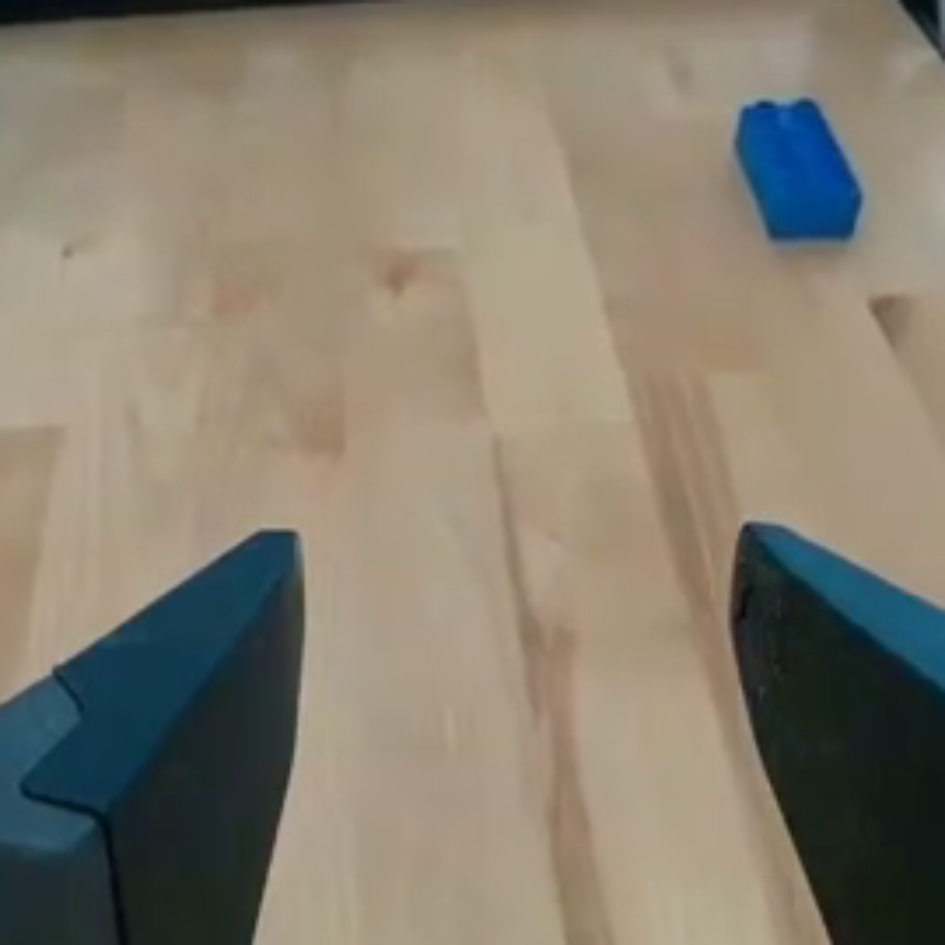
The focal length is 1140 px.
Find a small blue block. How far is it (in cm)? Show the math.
Position in the image: (803, 187)
Edge pixels: (750, 191), (841, 154)
Size in pixels = √((841 − 750)² + (191 − 154)²) = 98 px
True size ≈ 3.6 cm
Distance from the camera = focal length × true size / size in pixels = 1140 × 3.6 / 98 = 41.9 cm
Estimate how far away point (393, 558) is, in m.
0.33
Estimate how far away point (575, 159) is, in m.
0.47
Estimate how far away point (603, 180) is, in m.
0.46
